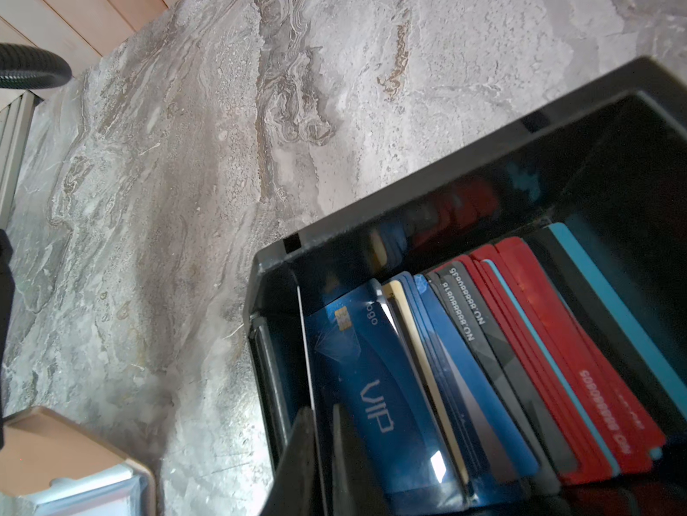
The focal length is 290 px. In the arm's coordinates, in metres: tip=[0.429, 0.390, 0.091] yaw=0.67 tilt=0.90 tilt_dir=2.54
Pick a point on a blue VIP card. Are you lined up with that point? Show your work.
Blue VIP card: at (364, 375)
Where the gripper would land if lowered vertically: (363, 405)
Gap right in the image ≈ 0.005 m
Gap up in the image ≈ 0.014 m
Image right, in the arm's axes = (cos(yaw), sin(yaw)) = (cos(0.67), sin(0.67)) = (0.784, 0.621)
Image up, in the arm's axes = (-sin(yaw), cos(yaw)) = (-0.621, 0.784)
Move = gap right * image right + gap up * image up = 0.005 * (0.784, 0.621) + 0.014 * (-0.621, 0.784) = (-0.005, 0.014) m
Goal = tip + move = (0.429, 0.390) + (-0.005, 0.014) = (0.424, 0.404) m
Distance to move = sqrt((-0.005)^2 + 0.014^2) = 0.015 m
Lined up (within 0.02 m)? 0.015 < 0.02, so yes
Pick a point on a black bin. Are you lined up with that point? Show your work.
Black bin: at (636, 160)
Where the gripper would land if lowered vertically: (363, 405)
Gap right in the image ≈ 0.107 m
Gap up in the image ≈ 0.074 m
Image right, in the arm's axes = (cos(yaw), sin(yaw)) = (cos(0.67), sin(0.67)) = (0.784, 0.621)
Image up, in the arm's axes = (-sin(yaw), cos(yaw)) = (-0.621, 0.784)
Move = gap right * image right + gap up * image up = 0.107 * (0.784, 0.621) + 0.074 * (-0.621, 0.784) = (0.038, 0.124) m
Goal = tip + move = (0.429, 0.390) + (0.038, 0.124) = (0.467, 0.514) m
Distance to move = sqrt(0.038^2 + 0.124^2) = 0.130 m
Lined up (within 0.02 m)? 0.130 >= 0.02, so no
